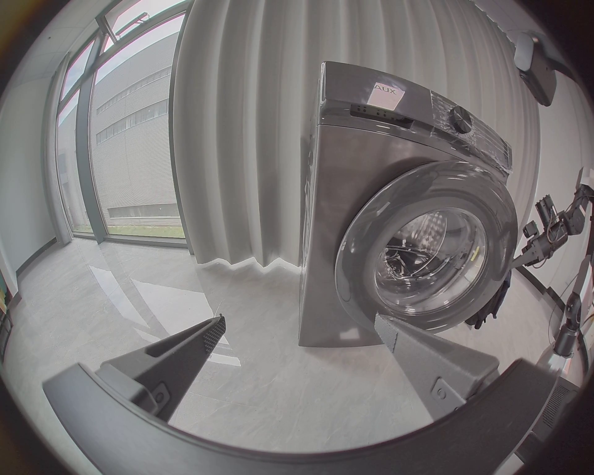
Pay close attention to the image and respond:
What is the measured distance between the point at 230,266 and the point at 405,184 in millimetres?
1034

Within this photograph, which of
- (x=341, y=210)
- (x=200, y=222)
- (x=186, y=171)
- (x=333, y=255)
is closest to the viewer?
(x=341, y=210)

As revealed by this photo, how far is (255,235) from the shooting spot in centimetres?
93.5

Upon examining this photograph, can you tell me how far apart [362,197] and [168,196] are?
1269mm

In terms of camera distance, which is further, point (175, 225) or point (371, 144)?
point (175, 225)

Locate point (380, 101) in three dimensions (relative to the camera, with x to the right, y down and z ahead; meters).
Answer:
(0.139, -0.226, 0.198)

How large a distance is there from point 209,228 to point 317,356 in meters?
0.898

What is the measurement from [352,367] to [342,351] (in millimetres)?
80

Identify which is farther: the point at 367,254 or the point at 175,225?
the point at 175,225

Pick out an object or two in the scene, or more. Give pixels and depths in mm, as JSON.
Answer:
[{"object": "white curtain", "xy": [248, 155], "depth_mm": 734}]

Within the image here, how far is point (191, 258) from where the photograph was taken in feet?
3.454

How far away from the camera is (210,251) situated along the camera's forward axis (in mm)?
983

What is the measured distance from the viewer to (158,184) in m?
0.904

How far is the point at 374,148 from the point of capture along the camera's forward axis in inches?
9.68

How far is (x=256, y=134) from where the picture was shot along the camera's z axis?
2.165 ft

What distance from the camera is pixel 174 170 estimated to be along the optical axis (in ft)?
2.578

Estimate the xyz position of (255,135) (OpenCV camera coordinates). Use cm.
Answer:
(-19.3, -47.5, 66.1)

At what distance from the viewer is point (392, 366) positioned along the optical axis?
1.559ft
